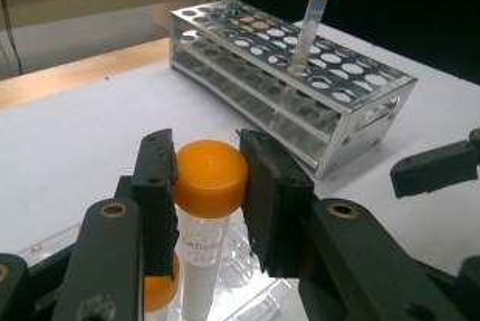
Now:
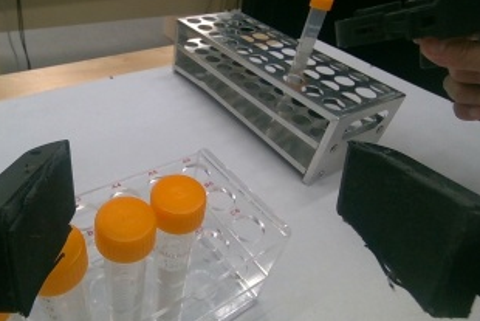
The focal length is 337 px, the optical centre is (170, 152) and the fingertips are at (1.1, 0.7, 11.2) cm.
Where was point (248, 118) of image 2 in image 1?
[251, 112]
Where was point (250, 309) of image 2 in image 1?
[273, 320]
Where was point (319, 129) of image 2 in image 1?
[329, 121]
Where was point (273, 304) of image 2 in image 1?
[296, 314]
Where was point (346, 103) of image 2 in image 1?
[356, 92]
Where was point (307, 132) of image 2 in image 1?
[317, 126]
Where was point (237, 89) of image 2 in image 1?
[238, 82]
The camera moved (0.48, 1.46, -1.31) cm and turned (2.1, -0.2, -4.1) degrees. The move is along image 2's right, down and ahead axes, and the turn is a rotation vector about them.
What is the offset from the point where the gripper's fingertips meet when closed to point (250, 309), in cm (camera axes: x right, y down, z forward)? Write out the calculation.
In image 1: (273, 320)
Lens distortion: small
With the camera's turn undone = (273, 320) rotated by (-2.1, 0.2, 4.1) degrees = (263, 343)
Shift in y = 343 − 309 = 34 px
Pixels from centre = 343 − 152 = 191 px
Depth = (focal length × move down − pixels from centre × move ahead) / shift = (337 × 1.46 − 191 × (-1.31)) / 34 = (492.02 − (-250.21)) / 34 = 742.23 / 34 = 21.8 cm
Right of the camera = (x − centre x) × depth / focal length = (250 − 170) × 21.8 / 337 = 5.2 cm
Down from the camera = (y − centre y) × depth / focal length = (309 − 152) × 21.8 / 337 = 10.2 cm
From the fingertips = (right, down, depth) − fingertips = (5.2, 10.2, 21.8) − (1.1, 0.7, 11.2) = (4.1, 9.5, 10.6) cm
Is that point where the fingertips would close? no
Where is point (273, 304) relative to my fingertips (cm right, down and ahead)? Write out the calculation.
In image 1: (296, 314)
Lens distortion: small
With the camera's turn undone = (296, 314) rotated by (-2.1, 0.2, 4.1) degrees = (287, 339)
Shift in y = 339 − 304 = 35 px
Pixels from centre = 339 − 152 = 187 px
Depth = (focal length × move down − pixels from centre × move ahead) / shift = (337 × 1.46 − 187 × (-1.31)) / 35 = (492.02 − (-244.97)) / 35 = 736.99 / 35 = 21.1 cm
Right of the camera = (x − centre x) × depth / focal length = (273 − 170) × 21.1 / 337 = 6.4 cm
Down from the camera = (y − centre y) × depth / focal length = (304 − 152) × 21.1 / 337 = 9.5 cm
From the fingertips = (right, down, depth) − fingertips = (6.4, 9.5, 21.1) − (1.1, 0.7, 11.2) = (5.3, 8.8, 9.9) cm
Is that point where the fingertips would close? no
